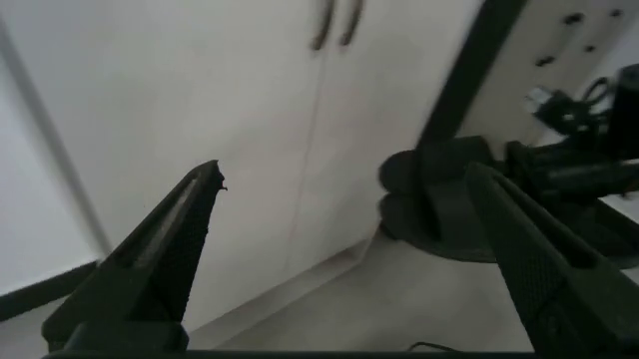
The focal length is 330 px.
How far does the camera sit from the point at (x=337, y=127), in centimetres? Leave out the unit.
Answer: 48.1
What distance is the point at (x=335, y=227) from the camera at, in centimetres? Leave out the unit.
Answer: 72.6
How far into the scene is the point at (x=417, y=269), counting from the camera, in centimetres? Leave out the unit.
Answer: 95.9
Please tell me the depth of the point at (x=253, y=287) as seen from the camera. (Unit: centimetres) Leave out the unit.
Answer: 64.8
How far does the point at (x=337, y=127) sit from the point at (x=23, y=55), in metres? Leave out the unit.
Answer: 0.354
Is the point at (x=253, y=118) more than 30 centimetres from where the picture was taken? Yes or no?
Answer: Yes
